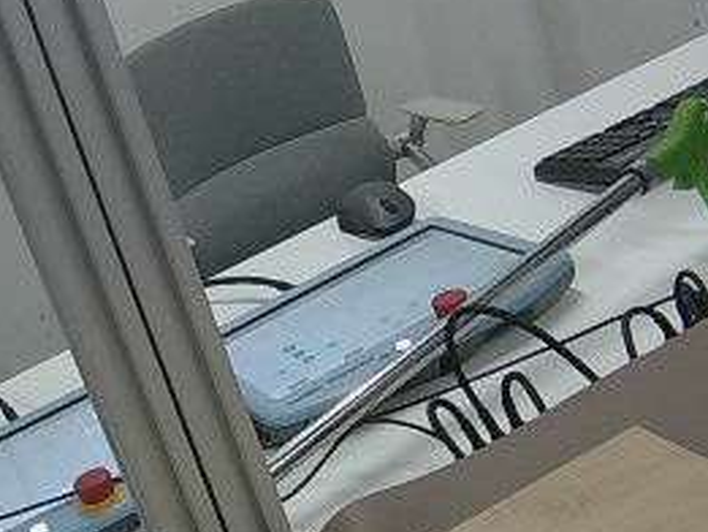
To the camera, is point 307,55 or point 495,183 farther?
point 307,55

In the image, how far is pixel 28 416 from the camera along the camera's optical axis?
1067mm

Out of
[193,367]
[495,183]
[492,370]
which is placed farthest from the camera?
[495,183]

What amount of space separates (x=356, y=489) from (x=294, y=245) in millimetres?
549

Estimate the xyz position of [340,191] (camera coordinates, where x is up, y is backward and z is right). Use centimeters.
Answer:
(12.5, -214.3, -2.4)

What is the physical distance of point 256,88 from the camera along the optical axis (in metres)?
2.13

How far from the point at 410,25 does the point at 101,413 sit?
7.928 feet

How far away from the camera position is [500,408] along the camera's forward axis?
0.86 m

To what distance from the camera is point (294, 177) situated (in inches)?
82.73

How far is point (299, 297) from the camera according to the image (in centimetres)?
115.1

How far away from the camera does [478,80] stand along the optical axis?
9.343 ft

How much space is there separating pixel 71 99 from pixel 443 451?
1.439ft

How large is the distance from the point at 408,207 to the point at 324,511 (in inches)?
21.16

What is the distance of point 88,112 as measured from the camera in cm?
51.3

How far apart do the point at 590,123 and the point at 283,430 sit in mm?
659

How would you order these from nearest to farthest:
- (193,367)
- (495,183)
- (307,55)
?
(193,367), (495,183), (307,55)

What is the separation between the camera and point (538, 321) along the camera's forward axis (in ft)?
3.40

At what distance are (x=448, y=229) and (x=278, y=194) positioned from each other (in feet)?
3.00

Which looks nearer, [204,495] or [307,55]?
[204,495]

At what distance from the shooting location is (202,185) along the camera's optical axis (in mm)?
2098

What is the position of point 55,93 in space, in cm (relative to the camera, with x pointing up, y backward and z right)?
(7.0, -50.4, -12.0)

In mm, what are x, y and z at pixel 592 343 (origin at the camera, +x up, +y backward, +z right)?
(-57, -948, 173)
